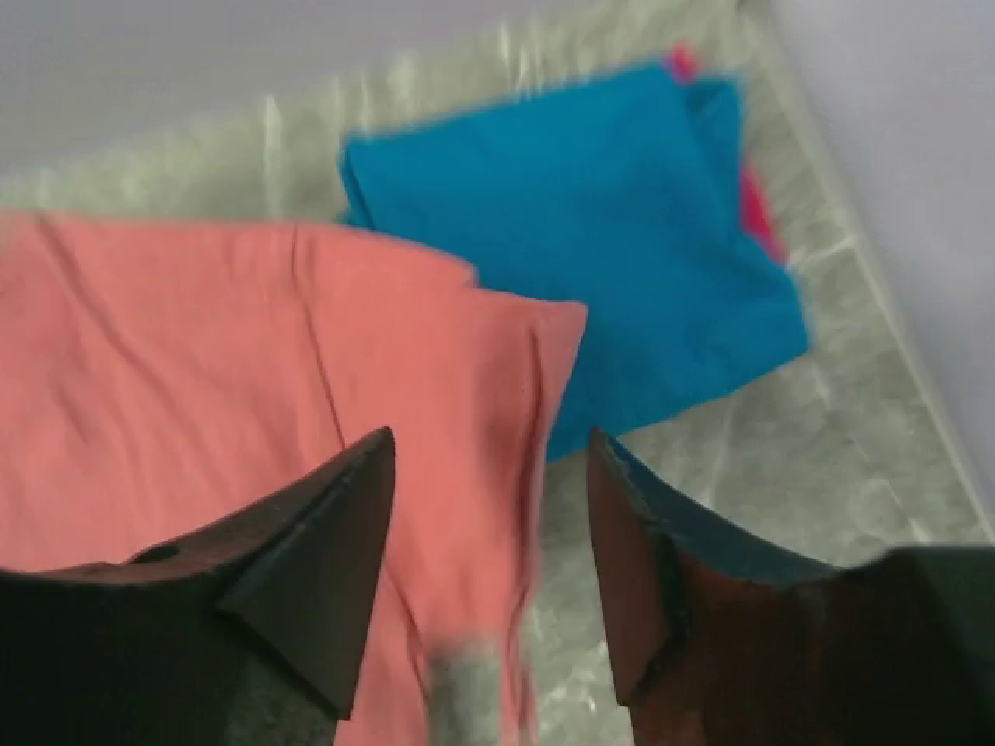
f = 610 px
Q: Is the gripper pointing at the cloth at pixel (588, 193) tightly enough, meaning within 4 centimetres?
A: no
Q: Advance the TCP 44 centimetres along its approach direction: would it remain short of the cloth at pixel (588, 193)?
A: no
